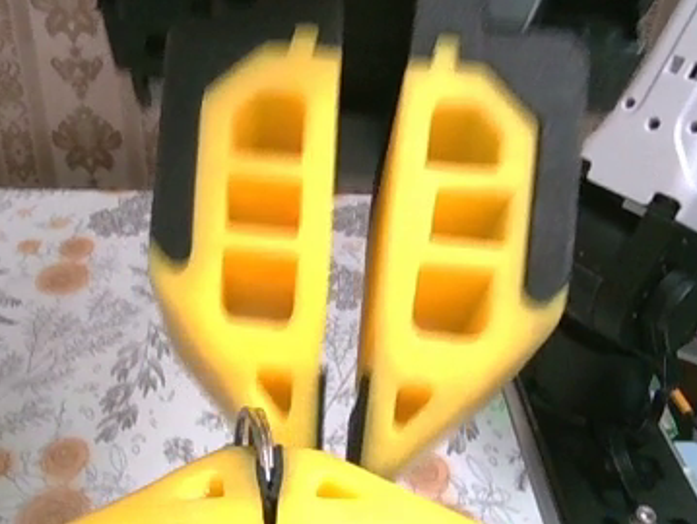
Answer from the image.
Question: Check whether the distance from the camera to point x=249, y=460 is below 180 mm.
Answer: yes

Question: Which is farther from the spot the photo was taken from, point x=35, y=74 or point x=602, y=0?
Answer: point x=35, y=74

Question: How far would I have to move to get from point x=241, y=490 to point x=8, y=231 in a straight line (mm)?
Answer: 593 mm

